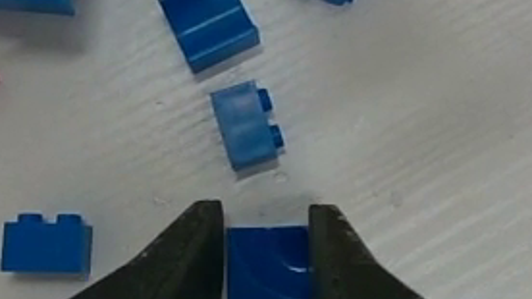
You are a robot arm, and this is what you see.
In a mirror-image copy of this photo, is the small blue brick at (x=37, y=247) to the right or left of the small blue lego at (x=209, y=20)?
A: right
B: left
A
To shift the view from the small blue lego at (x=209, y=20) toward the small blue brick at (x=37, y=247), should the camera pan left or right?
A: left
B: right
A
